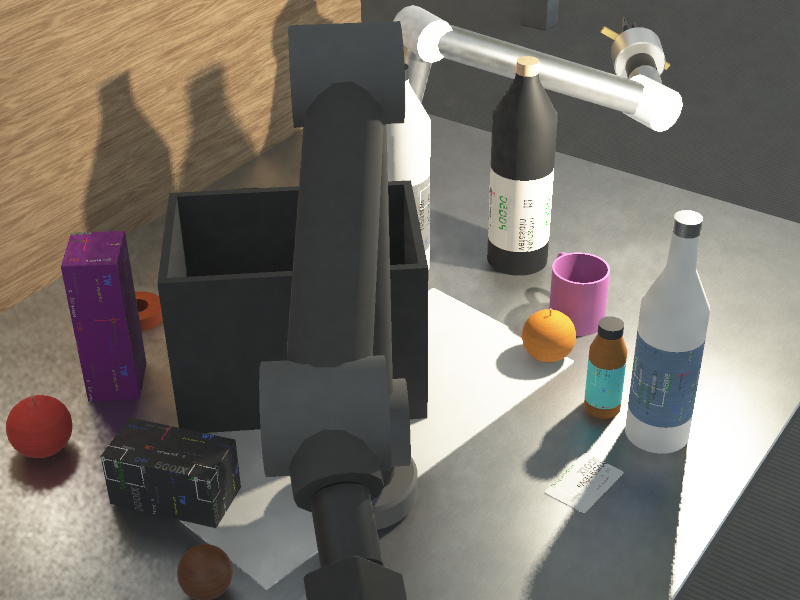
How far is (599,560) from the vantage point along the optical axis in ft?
4.249

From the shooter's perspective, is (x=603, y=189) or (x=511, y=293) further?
(x=603, y=189)

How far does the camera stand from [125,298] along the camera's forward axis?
145.2 cm

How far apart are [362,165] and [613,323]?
1.615ft

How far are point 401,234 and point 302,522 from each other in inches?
16.02

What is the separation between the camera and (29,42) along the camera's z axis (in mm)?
1567

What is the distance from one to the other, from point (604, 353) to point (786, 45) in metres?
3.459

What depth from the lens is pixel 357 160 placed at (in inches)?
41.51

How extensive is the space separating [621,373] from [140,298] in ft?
2.183

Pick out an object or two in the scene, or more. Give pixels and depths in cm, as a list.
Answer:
- bottle (521, 174): 164.8 cm
- box (172, 472): 130.5 cm

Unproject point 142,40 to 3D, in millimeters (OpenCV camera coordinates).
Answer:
(-367, -370, 1735)

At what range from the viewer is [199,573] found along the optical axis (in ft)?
4.007

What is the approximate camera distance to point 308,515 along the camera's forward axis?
4.431ft

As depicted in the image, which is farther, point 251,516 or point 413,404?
point 413,404

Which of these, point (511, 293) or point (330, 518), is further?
point (511, 293)

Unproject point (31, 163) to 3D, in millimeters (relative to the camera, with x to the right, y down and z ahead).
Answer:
(-496, -184, 1636)

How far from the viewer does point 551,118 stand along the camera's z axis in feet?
5.322

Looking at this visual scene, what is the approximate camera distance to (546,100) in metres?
1.618
